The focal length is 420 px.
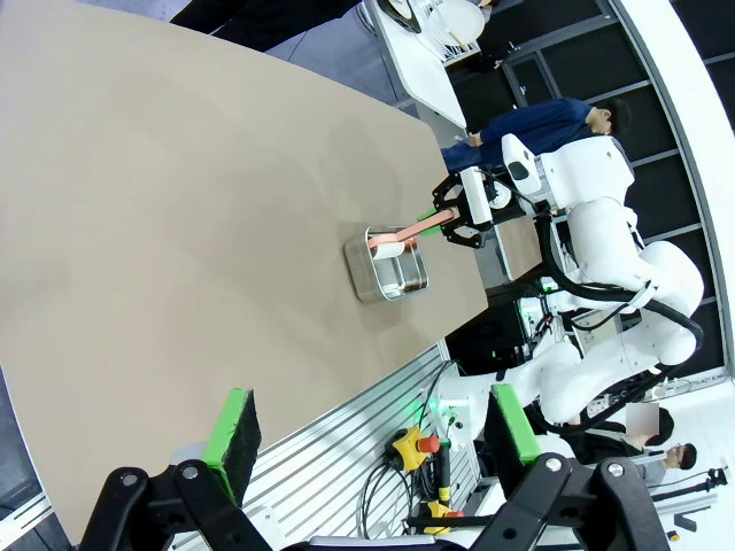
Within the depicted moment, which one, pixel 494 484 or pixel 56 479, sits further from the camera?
pixel 494 484

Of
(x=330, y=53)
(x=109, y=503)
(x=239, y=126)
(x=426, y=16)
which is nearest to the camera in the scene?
(x=109, y=503)

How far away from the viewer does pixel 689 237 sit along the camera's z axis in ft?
11.608

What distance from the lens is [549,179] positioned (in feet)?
1.794

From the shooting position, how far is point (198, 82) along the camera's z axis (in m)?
0.505

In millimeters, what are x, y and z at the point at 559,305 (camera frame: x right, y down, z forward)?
(1007, 123, 2013)

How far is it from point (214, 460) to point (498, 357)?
213.6cm

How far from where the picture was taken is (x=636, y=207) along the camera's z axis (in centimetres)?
388.3

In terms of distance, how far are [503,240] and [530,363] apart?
3.755 ft

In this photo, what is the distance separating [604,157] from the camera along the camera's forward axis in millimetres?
506

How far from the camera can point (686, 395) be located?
3537 millimetres

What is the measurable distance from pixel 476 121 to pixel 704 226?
3037 mm

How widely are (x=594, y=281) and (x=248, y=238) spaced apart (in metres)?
0.501

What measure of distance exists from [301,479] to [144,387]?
40.3 centimetres

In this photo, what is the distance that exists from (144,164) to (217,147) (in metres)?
0.122

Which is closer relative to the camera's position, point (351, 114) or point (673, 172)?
point (351, 114)

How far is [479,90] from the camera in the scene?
4773 mm

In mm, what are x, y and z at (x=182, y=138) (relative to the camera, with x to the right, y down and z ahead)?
(-230, -180, 467)

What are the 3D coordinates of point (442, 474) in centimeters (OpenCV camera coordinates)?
(19.3, 48.4, 96.5)

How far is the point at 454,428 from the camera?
1096 millimetres

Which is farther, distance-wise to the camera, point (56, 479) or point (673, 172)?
point (673, 172)

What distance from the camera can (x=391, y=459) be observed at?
878mm

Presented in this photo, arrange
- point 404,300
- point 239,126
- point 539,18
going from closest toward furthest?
1. point 239,126
2. point 404,300
3. point 539,18
